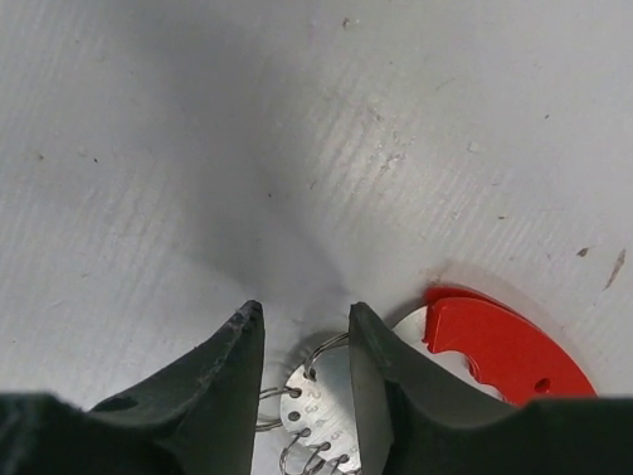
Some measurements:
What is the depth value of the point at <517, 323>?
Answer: Depth: 0.17 metres.
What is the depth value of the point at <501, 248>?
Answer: Depth: 0.16 metres.
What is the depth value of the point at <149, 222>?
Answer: Depth: 0.14 metres.
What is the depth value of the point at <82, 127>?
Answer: Depth: 0.13 metres.
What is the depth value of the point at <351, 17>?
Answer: Depth: 0.13 metres.
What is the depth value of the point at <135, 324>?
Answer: Depth: 0.15 metres.
